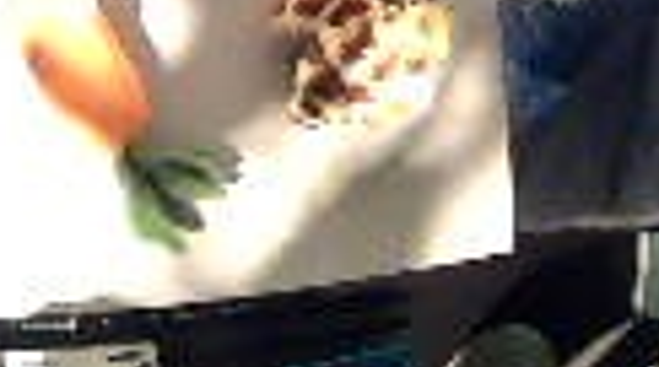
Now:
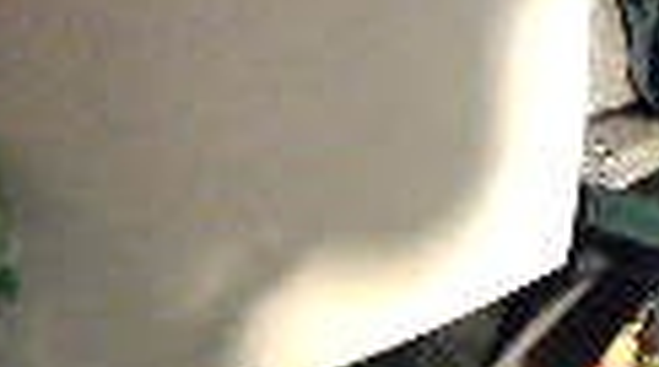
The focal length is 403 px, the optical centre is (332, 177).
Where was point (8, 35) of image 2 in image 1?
[220, 108]
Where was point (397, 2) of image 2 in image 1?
hidden
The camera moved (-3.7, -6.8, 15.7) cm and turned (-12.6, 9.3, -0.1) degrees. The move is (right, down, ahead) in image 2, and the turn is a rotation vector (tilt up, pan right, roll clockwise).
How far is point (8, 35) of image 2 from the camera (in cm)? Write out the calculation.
In image 1: (220, 108)
Lens distortion: too large to triangulate
Depth ≈ 8.1 cm
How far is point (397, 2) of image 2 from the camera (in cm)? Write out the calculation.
In image 1: hidden, so can't triangulate
Depth ≈ 13.1 cm
